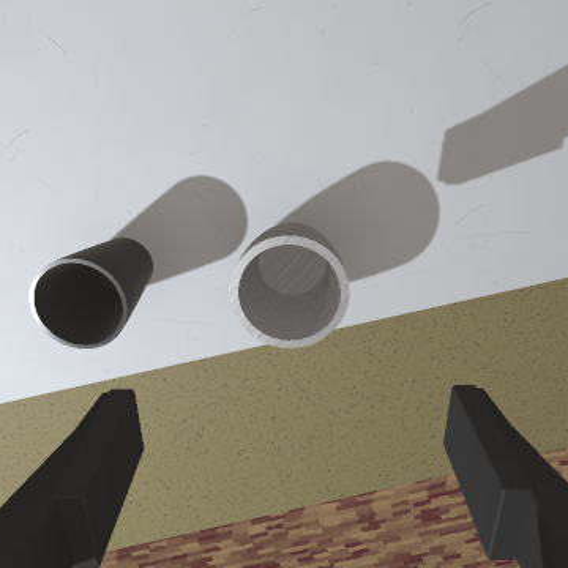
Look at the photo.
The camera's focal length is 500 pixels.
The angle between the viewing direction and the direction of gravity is 20 degrees.
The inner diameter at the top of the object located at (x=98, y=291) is 4 centimetres.
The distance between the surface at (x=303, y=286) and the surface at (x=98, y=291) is 12 centimetres.
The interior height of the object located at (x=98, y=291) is 6 centimetres.
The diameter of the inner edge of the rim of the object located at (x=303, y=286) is 5 centimetres.
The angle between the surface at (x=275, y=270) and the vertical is 90 degrees.
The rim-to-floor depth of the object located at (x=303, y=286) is 5 centimetres.
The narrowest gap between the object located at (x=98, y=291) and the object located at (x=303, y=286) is 5 centimetres.
